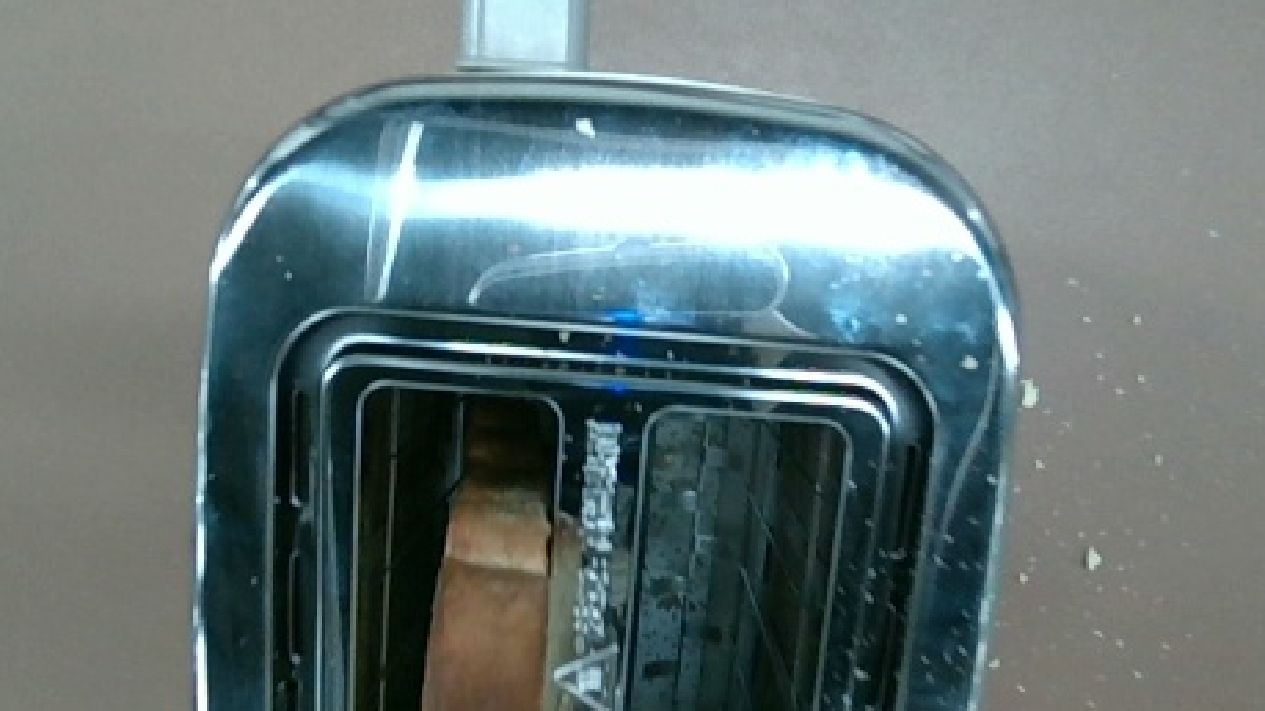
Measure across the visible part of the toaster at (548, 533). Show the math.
Real size ≈ 14.7 cm
Opposite edges: (199, 533), (999, 533)
Size in pixels = 999 - 199 = 800 px
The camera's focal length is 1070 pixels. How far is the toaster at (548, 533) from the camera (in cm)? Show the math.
Distance = focal length · real size / size in pixels = 1070 · 14.7 / 800 = 19.7 cm
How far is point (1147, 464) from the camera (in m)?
0.374
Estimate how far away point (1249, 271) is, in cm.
35.9
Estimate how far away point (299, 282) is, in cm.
18.5
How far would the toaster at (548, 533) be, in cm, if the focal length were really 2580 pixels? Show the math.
Distance = focal length · real size / size in pixels = 2580 · 14.7 / 800 = 47.4 cm
